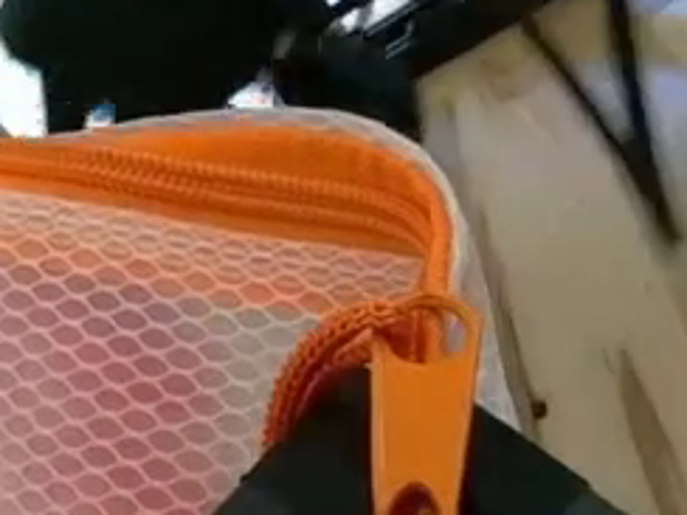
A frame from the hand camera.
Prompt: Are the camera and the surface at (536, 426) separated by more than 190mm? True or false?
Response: true

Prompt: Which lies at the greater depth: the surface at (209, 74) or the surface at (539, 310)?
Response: surface at (539, 310)

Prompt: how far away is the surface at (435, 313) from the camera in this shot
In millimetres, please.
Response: 94

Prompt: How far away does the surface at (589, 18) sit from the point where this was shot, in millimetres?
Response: 473

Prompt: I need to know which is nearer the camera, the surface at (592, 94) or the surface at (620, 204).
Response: surface at (620, 204)

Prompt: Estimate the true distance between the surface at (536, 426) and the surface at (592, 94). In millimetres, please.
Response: 187

